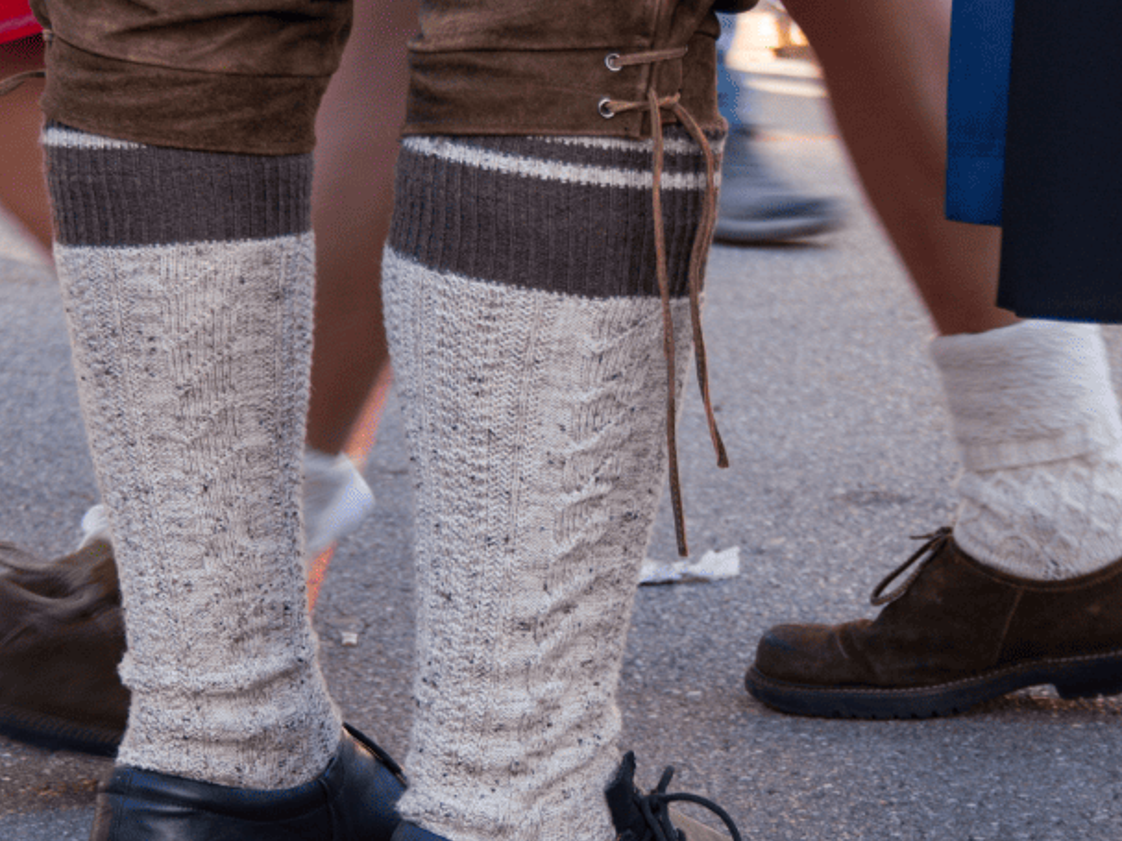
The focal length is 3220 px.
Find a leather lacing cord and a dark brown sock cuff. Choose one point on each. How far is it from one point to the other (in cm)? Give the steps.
Leather lacing cord: at (660, 255), depth ≈ 151.9 cm
Dark brown sock cuff: at (548, 211), depth ≈ 152.8 cm
Gap across the image ≈ 5.7 cm
Depth gap = 152.8 - 151.9 = 0.9 cm
Straight-line distance = √(gap across the image² + depth gap²) = √(5.7² + 0.9²) = 5.8 cm
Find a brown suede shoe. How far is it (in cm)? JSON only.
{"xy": [982, 638], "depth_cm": 205.3}
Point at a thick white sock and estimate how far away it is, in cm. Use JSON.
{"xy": [525, 463], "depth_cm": 155.3}
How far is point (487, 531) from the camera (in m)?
1.571
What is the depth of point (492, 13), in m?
1.511
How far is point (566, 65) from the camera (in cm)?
151.2
